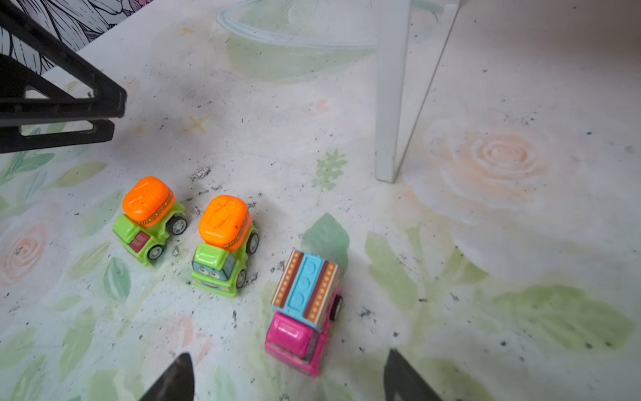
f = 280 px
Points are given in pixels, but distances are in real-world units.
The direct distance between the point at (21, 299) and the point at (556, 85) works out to 41.5 cm.
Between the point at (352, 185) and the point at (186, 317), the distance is 13.4 cm.
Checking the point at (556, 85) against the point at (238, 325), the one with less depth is the point at (238, 325).
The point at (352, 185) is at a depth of 19.6 cm.
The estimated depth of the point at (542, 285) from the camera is 15.1 cm.
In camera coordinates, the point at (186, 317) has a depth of 16.1 cm.
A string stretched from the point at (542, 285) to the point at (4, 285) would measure 36.1 cm.
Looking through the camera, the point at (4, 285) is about 18.9 cm away.
